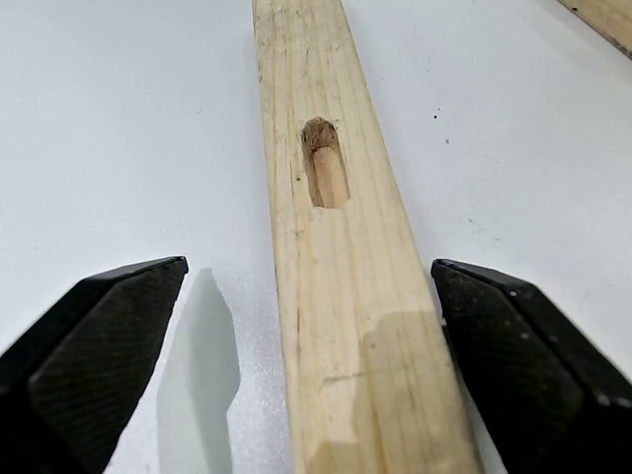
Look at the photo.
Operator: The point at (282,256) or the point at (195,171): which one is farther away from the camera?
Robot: point at (195,171)
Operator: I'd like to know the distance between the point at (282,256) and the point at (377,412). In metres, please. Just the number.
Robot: 0.045
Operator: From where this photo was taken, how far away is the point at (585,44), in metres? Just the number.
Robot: 0.145
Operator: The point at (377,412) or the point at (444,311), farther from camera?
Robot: point at (444,311)
